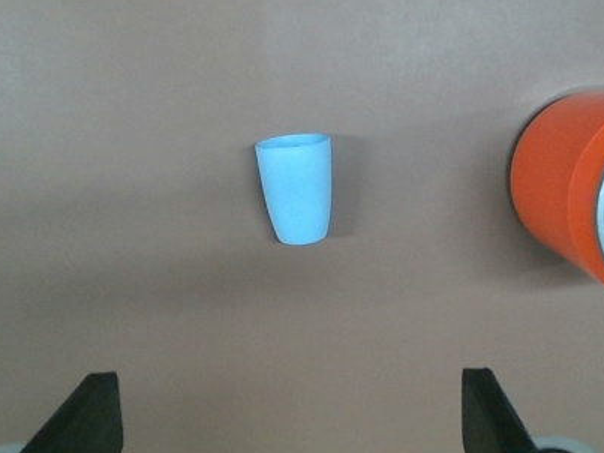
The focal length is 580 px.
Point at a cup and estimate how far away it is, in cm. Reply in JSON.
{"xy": [291, 161], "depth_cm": 57.1}
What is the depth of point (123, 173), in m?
0.645
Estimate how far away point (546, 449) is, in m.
0.115
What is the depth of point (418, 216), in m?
0.647
